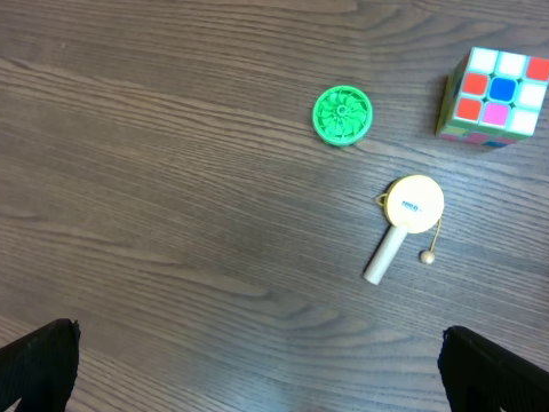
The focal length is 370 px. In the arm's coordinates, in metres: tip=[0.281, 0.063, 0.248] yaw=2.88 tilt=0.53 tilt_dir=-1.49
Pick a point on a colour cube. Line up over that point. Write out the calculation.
Colour cube: at (498, 79)
Where the gripper would land: (314, 254)
Error right in the image ≈ 0.136 m
Error up in the image ≈ 0.135 m
Image right, in the arm's axes = (cos(yaw), sin(yaw)) = (cos(2.88), sin(2.88)) = (-0.966, 0.259)
Image up, in the arm's axes = (-sin(yaw), cos(yaw)) = (-0.259, -0.966)
Move = error right × image right + error up × image up = 0.136 × (-0.966, 0.259) + 0.135 × (-0.259, -0.966) = (-0.166, -0.095) m
Target = tip + move = (0.281, 0.063) + (-0.166, -0.095) = (0.115, -0.032) m
Distance to move = √((-0.166)² + (-0.095)²) = 0.191 m
Lined up before moving (within 0.02 m)? 0.191 ≥ 0.02, so no
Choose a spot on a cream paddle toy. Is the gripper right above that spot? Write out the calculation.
Cream paddle toy: at (412, 201)
Where the gripper would land: (314, 254)
Error right in the image ≈ 0.084 m
Error up in the image ≈ 0.047 m
Image right, in the arm's axes = (cos(yaw), sin(yaw)) = (cos(2.88), sin(2.88)) = (-0.966, 0.259)
Image up, in the arm's axes = (-sin(yaw), cos(yaw)) = (-0.259, -0.966)
Move = error right × image right + error up × image up = 0.084 × (-0.966, 0.259) + 0.047 × (-0.259, -0.966) = (-0.093, -0.024) m
Target = tip + move = (0.281, 0.063) + (-0.093, -0.024) = (0.188, 0.039) m
Distance to move = √((-0.093)² + (-0.024)²) = 0.096 m
Lined up (within 0.02 m)? 0.096 ≥ 0.02, so no
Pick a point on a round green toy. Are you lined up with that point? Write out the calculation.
Round green toy: at (343, 107)
Where the gripper would land: (314, 254)
Error right in the image ≈ 0.026 m
Error up in the image ≈ 0.130 m
Image right, in the arm's axes = (cos(yaw), sin(yaw)) = (cos(2.88), sin(2.88)) = (-0.966, 0.259)
Image up, in the arm's axes = (-sin(yaw), cos(yaw)) = (-0.259, -0.966)
Move = error right × image right + error up × image up = 0.026 × (-0.966, 0.259) + 0.130 × (-0.259, -0.966) = (-0.059, -0.119) m
Target = tip + move = (0.281, 0.063) + (-0.059, -0.119) = (0.222, -0.056) m
Distance to move = √((-0.059)² + (-0.119)²) = 0.133 m
Lined up (within 0.02 m)? 0.133 ≥ 0.02, so no
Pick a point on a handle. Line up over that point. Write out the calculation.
Handle: at (396, 234)
Where the gripper would land: (314, 254)
Error right in the image ≈ 0.070 m
Error up in the image ≈ 0.020 m
Image right, in the arm's axes = (cos(yaw), sin(yaw)) = (cos(2.88), sin(2.88)) = (-0.966, 0.259)
Image up, in the arm's axes = (-sin(yaw), cos(yaw)) = (-0.259, -0.966)
Move = error right × image right + error up × image up = 0.070 × (-0.966, 0.259) + 0.020 × (-0.259, -0.966) = (-0.073, -0.001) m
Target = tip + move = (0.281, 0.063) + (-0.073, -0.001) = (0.208, 0.062) m
Distance to move = √((-0.073)² + (-0.001)²) = 0.073 m
Lined up before moving (within 0.02 m)? 0.073 ≥ 0.02, so no
